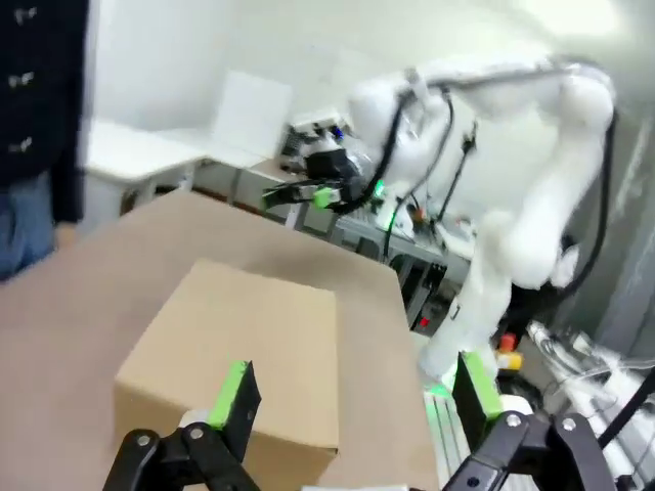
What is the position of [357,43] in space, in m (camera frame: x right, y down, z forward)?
(0.247, -1.723, 2.743)

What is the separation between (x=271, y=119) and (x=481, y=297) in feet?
5.22

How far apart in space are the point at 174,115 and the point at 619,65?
3.55 metres

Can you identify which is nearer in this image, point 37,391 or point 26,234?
point 37,391

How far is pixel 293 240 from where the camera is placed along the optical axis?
837 millimetres

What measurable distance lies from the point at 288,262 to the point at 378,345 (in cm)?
25.2

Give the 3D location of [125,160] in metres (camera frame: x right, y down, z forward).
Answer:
(-0.580, -0.261, 0.933)

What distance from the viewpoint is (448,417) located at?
2.205ft

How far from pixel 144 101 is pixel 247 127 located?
2.452 feet

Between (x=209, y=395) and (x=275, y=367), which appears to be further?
(x=275, y=367)

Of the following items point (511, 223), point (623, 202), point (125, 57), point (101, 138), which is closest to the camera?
point (511, 223)

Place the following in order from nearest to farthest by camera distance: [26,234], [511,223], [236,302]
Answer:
[236,302]
[26,234]
[511,223]

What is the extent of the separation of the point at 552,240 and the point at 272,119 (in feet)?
5.50

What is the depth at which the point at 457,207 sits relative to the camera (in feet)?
10.58

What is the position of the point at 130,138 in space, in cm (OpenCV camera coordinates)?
(-69.5, -39.7, 113.9)

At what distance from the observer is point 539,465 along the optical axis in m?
0.08

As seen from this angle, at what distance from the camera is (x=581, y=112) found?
463 mm

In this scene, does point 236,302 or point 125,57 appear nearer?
point 236,302

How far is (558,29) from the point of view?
7.061 ft

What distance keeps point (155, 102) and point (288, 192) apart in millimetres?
2082

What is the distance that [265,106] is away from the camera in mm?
1899

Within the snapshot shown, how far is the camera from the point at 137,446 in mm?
84

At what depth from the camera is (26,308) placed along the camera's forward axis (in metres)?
0.34
